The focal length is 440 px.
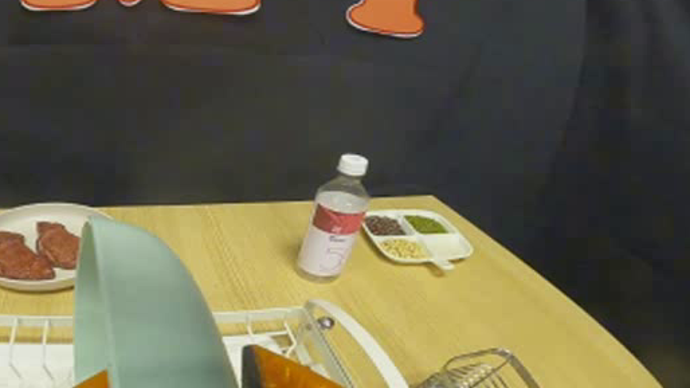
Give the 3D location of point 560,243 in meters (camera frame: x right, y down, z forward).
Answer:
(0.580, 0.136, 1.048)

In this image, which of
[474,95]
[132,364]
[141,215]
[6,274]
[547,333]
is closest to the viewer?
[132,364]

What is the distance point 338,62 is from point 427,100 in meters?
0.198

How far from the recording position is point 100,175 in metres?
0.587

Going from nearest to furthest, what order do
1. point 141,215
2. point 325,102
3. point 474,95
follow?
point 141,215
point 325,102
point 474,95

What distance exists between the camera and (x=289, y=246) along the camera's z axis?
592 millimetres

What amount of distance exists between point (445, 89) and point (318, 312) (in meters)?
0.578

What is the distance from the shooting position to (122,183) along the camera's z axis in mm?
610

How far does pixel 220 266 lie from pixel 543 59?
0.827m

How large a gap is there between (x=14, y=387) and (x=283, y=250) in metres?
0.389

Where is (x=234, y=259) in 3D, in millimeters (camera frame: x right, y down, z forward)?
(-135, 94, 529)

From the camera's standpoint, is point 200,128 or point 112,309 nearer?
point 112,309

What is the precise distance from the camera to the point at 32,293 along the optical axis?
363mm

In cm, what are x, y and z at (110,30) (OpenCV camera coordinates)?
(-29.9, -26.4, 49.8)

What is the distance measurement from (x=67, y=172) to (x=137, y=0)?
31.5cm

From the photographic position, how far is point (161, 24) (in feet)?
1.728

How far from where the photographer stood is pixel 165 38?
21.23 inches

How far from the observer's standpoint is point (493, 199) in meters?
0.980

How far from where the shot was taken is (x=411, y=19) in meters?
0.691

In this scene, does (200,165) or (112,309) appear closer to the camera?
(112,309)

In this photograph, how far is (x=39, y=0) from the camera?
430 mm

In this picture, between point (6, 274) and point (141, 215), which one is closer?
point (6, 274)

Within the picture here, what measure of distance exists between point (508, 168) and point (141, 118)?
767mm
